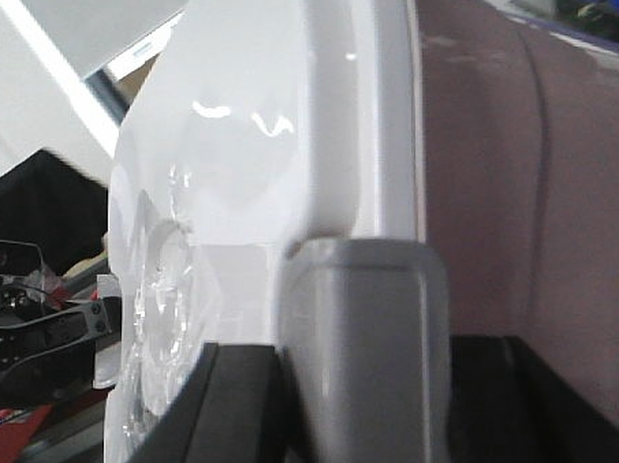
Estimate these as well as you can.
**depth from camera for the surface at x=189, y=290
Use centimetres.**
17.9 centimetres

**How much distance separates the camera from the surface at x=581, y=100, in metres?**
0.145 metres

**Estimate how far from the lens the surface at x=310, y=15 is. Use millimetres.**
117 millimetres

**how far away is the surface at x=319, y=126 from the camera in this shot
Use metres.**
0.113 metres

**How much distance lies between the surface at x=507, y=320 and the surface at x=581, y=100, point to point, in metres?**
0.052 metres

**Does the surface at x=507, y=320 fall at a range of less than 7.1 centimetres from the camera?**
No

